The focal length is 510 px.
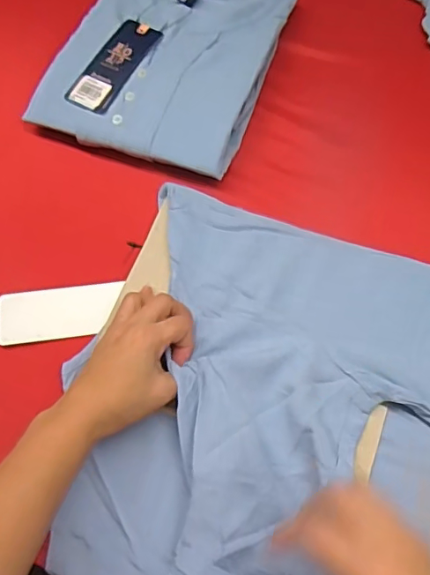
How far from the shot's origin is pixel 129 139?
50.9cm

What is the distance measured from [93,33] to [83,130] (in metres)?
0.130

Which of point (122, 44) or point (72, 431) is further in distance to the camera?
point (122, 44)

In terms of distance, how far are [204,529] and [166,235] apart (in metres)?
0.260

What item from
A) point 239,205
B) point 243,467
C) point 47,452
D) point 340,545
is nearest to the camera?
point 340,545

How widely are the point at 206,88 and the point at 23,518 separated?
0.418m

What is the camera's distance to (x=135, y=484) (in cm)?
40.5

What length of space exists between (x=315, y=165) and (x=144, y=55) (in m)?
0.212

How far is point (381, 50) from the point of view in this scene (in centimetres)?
57.9

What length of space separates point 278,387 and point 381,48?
1.345 feet

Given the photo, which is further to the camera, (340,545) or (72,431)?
(72,431)

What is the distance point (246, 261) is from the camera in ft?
1.538

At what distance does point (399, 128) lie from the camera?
0.540 meters

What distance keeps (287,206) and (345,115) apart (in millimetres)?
135

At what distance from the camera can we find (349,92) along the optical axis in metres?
0.560

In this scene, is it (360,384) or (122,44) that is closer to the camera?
(360,384)

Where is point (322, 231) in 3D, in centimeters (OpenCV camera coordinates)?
(10.4, -5.3, 49.1)

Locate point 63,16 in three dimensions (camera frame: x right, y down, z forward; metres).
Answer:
(-0.187, -0.334, 0.660)

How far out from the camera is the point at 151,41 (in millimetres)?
558

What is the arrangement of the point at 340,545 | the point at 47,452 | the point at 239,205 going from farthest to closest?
the point at 239,205 > the point at 47,452 > the point at 340,545

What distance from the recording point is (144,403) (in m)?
0.391

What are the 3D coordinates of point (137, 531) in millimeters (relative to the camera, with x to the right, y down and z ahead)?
(-59, 188, 390)

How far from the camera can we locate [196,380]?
0.415 m
